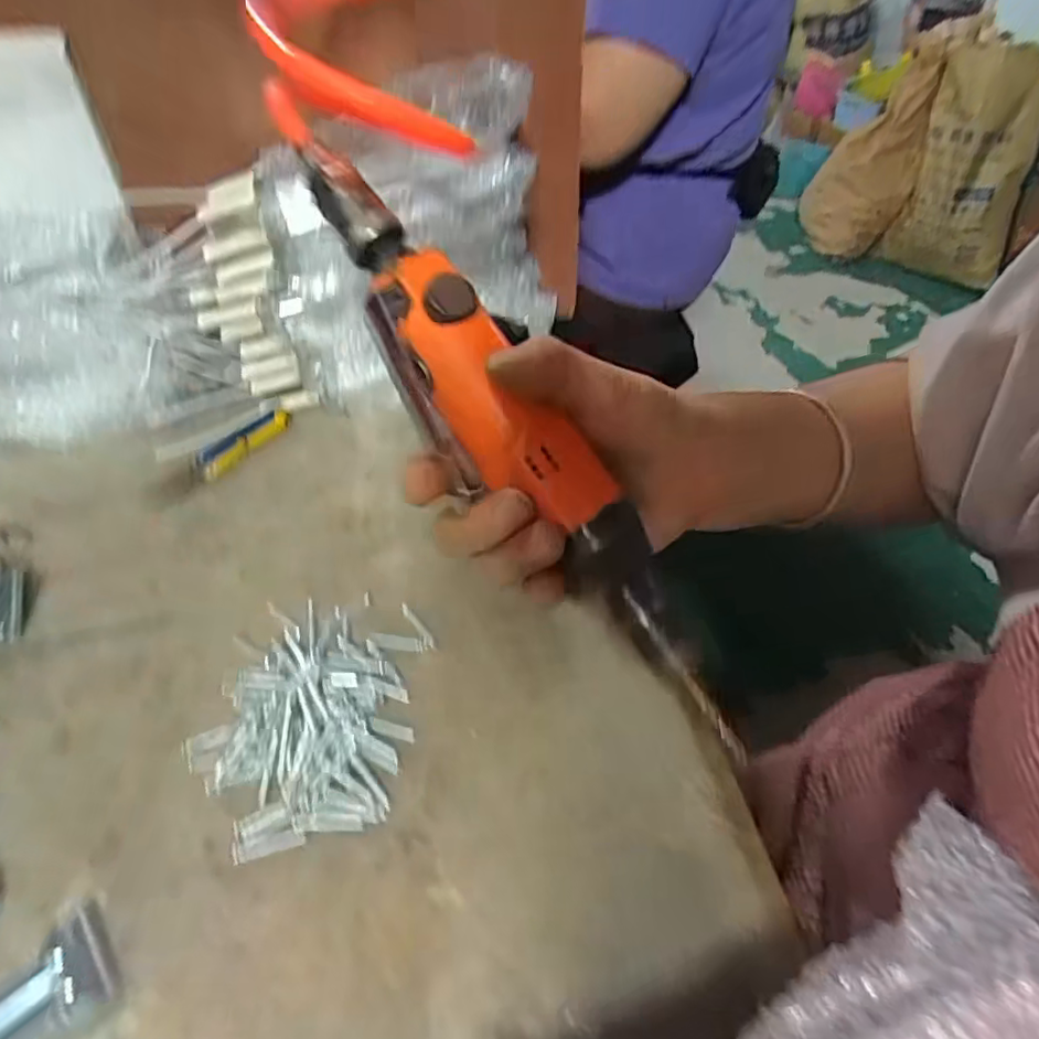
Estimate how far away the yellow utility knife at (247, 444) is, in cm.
41.1
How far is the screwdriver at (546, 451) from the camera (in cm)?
23.3
